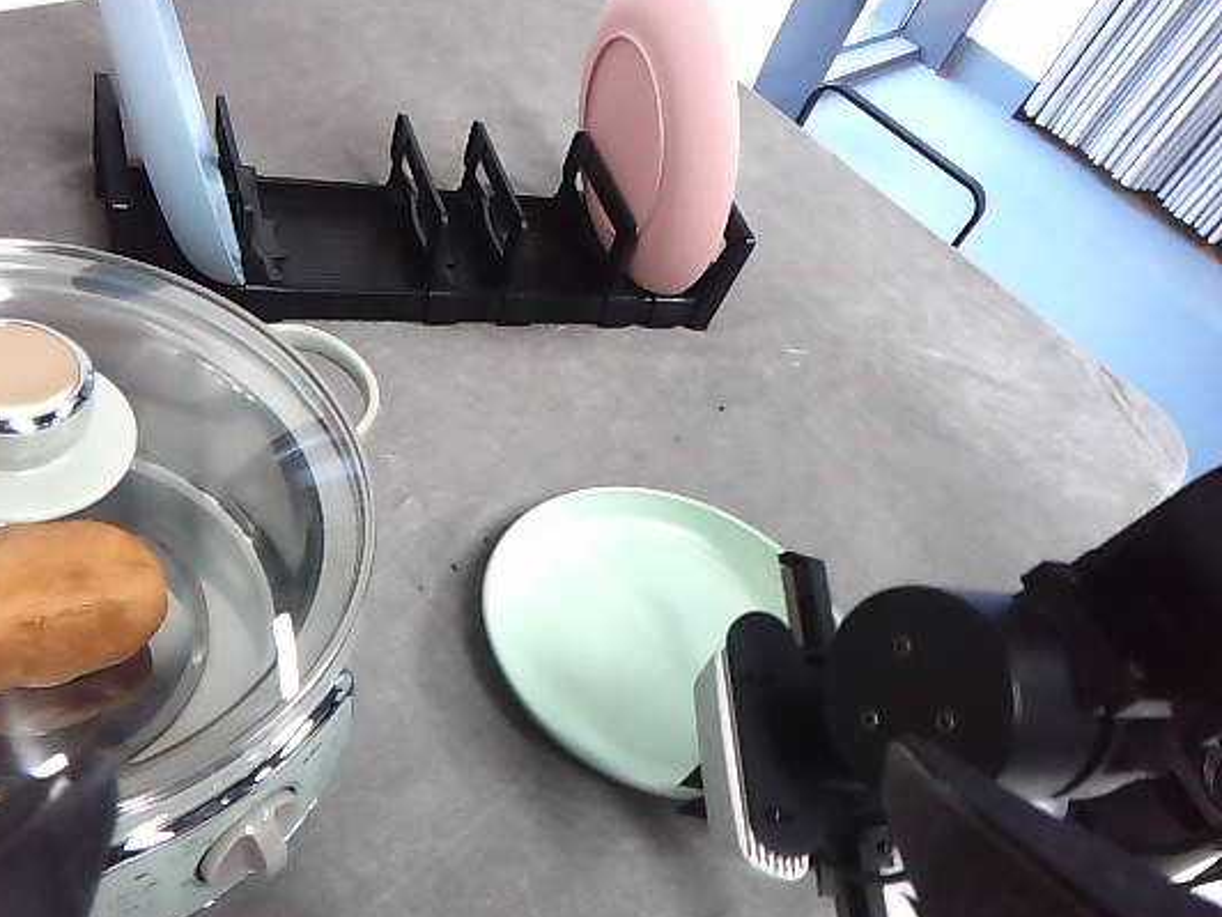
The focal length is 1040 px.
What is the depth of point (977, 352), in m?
0.861
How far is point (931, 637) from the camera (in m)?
0.290
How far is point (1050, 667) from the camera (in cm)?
27.0
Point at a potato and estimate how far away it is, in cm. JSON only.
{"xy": [40, 603], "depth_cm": 37.3}
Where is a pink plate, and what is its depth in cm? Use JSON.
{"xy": [658, 102], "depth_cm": 62.5}
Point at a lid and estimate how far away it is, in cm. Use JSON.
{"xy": [244, 486], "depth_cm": 46.5}
